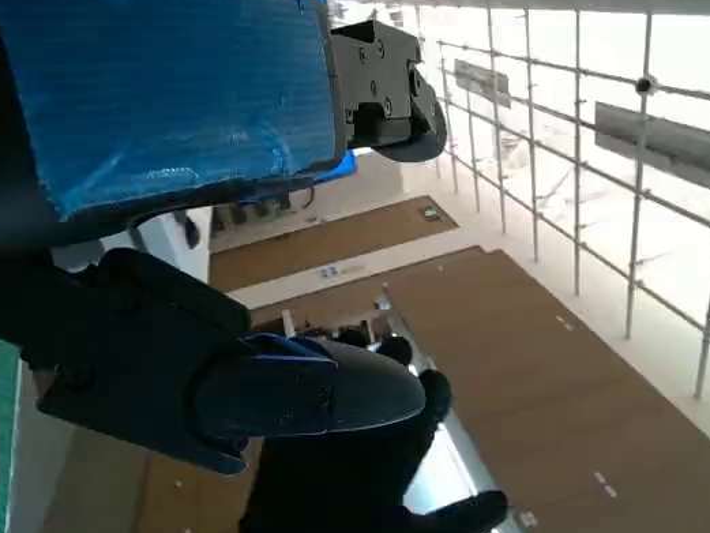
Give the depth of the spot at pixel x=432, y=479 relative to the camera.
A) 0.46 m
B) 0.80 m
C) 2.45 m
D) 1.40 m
C

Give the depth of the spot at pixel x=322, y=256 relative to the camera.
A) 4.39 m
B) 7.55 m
A

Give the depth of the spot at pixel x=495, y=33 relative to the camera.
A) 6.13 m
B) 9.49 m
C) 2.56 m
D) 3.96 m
D

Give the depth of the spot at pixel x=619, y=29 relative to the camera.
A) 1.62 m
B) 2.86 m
B

